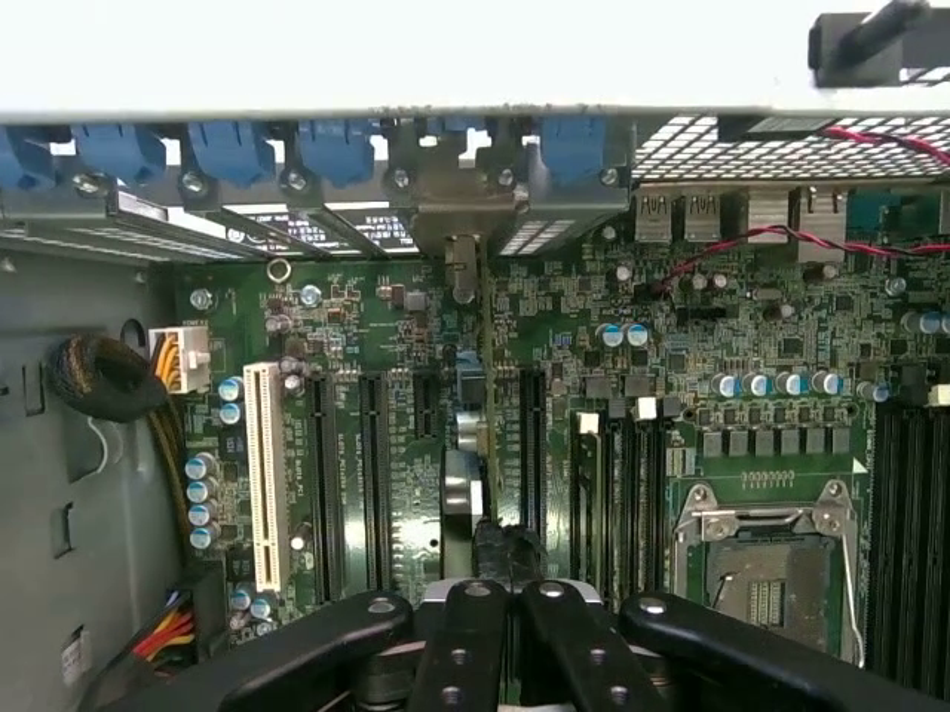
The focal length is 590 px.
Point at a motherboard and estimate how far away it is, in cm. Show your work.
Pixel: (674, 436)
Endpoints: (184, 419), (877, 442)
Size in pixels = √((877 - 184)² + (442 - 419)²) = 693 px
True size ≈ 27.6 cm
Distance = focal length × true size / size in pixels = 590 × 27.6 / 693 = 23.5 cm
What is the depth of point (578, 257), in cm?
22.4
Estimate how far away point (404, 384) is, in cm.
22.7
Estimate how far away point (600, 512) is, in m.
0.232
